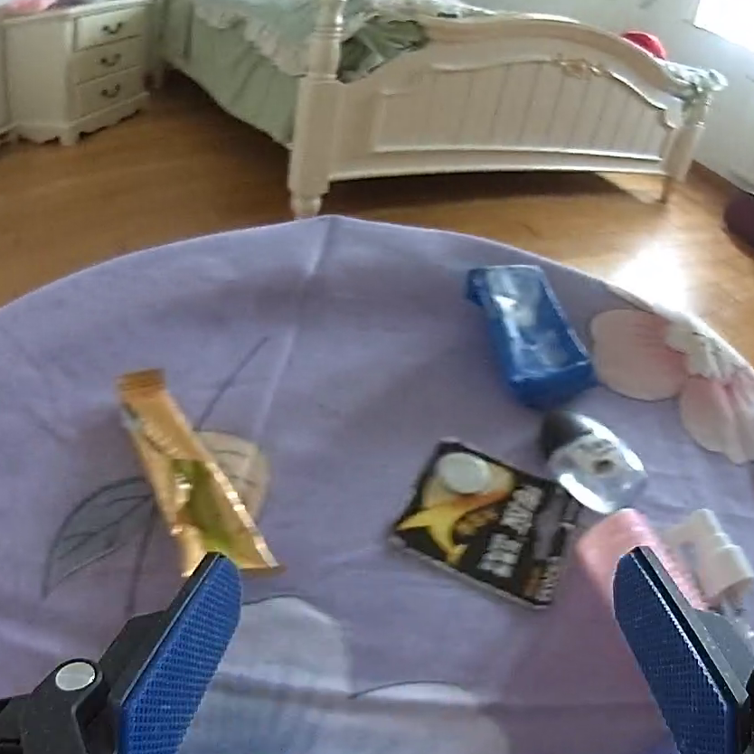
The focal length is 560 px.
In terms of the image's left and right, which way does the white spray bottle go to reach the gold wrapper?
left
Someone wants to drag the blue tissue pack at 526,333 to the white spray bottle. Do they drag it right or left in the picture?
right
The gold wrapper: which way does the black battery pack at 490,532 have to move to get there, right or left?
left
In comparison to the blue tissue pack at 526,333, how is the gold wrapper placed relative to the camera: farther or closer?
closer
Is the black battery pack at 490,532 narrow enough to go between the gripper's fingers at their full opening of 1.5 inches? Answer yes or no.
No.
